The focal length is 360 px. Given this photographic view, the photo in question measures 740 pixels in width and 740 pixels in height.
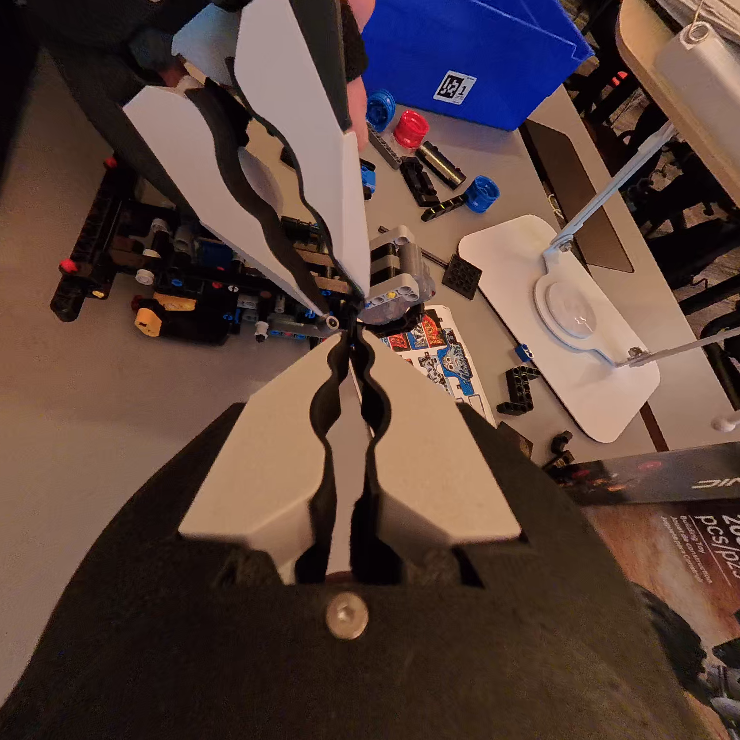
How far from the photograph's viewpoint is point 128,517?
6.3cm

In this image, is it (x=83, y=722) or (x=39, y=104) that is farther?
(x=39, y=104)

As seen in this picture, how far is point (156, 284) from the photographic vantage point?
16.3 cm

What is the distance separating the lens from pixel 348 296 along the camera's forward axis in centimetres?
19.6

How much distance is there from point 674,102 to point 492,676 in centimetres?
32.8

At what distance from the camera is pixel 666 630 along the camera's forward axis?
0.622 feet

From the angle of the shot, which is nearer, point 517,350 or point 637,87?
point 517,350

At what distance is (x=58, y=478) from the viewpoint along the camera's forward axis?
0.509 feet

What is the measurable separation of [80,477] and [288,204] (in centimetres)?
22.7

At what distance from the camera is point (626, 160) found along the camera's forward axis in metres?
1.958

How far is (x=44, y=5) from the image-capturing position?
0.099 metres

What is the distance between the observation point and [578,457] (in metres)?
0.302

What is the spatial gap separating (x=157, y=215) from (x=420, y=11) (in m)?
0.309

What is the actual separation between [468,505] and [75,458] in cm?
18.2

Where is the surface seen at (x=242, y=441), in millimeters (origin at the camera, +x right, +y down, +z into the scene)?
(-29, 16, 80)

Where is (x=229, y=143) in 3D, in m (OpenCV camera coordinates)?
(-0.053, -0.084, 0.129)

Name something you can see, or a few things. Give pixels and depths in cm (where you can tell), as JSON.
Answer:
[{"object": "thin black pin", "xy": [353, 328]}, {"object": "blue bin", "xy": [454, 26], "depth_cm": 33.1}, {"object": "assembly", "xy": [395, 272], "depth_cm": 19.0}, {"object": "sticker sheet", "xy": [436, 353], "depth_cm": 28.0}]

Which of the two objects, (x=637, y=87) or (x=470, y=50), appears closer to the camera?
(x=470, y=50)
